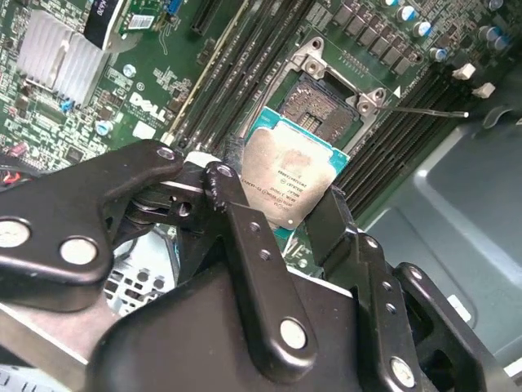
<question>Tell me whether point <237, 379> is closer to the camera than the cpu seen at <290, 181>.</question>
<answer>yep</answer>
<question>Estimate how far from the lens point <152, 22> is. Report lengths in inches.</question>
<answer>approx. 7.1 in</answer>
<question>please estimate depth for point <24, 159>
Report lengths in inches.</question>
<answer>approx. 9.6 in</answer>
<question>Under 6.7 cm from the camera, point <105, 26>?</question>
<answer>nope</answer>
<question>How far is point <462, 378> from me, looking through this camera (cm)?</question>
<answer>approx. 8.5 cm</answer>
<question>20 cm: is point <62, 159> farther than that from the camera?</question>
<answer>yep</answer>
